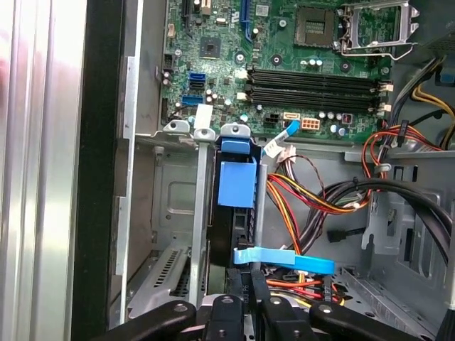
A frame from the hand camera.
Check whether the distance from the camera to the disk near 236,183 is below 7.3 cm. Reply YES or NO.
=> NO.
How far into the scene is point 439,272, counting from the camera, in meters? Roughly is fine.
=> Roughly 0.22 m.
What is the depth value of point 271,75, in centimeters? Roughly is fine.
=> Roughly 30 cm.
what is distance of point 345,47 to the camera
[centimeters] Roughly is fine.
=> Roughly 30 cm.
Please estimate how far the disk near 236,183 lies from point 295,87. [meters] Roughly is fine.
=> Roughly 0.18 m.
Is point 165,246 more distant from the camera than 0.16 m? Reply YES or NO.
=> YES.
